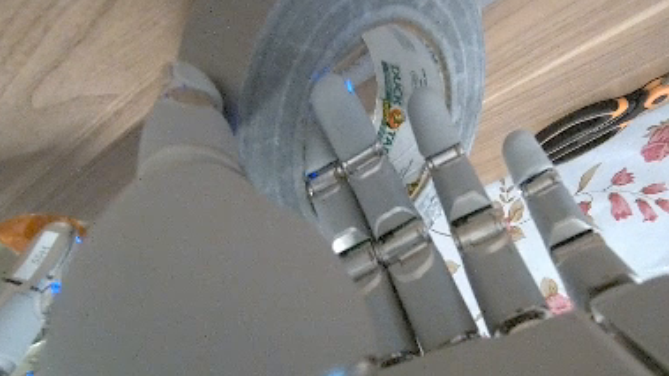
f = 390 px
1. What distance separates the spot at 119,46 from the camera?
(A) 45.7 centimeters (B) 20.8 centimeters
(B) 20.8 centimeters
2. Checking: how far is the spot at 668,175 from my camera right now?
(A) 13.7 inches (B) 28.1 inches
(A) 13.7 inches
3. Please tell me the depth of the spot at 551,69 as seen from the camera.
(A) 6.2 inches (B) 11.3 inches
(B) 11.3 inches
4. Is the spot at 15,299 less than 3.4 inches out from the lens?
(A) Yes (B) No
(B) No
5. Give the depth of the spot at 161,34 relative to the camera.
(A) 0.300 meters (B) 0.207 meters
(B) 0.207 meters
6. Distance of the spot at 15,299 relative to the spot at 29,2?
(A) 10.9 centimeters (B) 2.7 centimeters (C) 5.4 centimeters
(A) 10.9 centimeters
